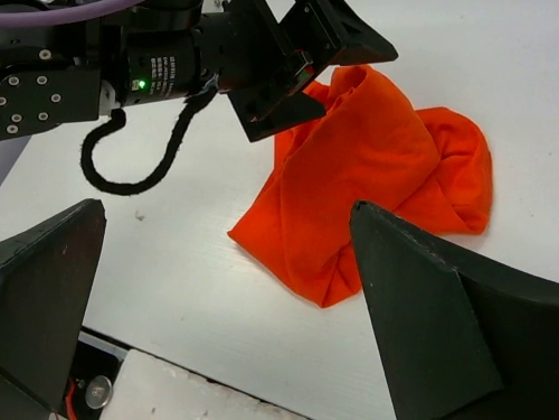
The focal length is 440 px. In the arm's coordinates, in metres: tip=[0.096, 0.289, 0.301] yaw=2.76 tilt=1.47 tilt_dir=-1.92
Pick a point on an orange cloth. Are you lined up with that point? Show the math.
Orange cloth: pixel (420, 162)
Where the gripper would land if it went straight down: (352, 360)
Gap right in the picture ≈ 0.095 m
Gap up in the picture ≈ 0.168 m
Picture right, in the arm's axes = (cos(yaw), sin(yaw)) = (cos(2.76), sin(2.76)) = (-0.928, 0.372)
Picture up, in the arm's axes = (-sin(yaw), cos(yaw)) = (-0.372, -0.928)
Move = gap right × picture right + gap up × picture up = 0.095 × (-0.928, 0.372) + 0.168 × (-0.372, -0.928) = (-0.151, -0.121) m
Goal = tip + move = (0.096, 0.289) + (-0.151, -0.121) = (-0.055, 0.168) m
Distance to move = √((-0.151)² + (-0.121)²) = 0.193 m
Lined up (within 0.02 m)? 0.193 ≥ 0.02, so no
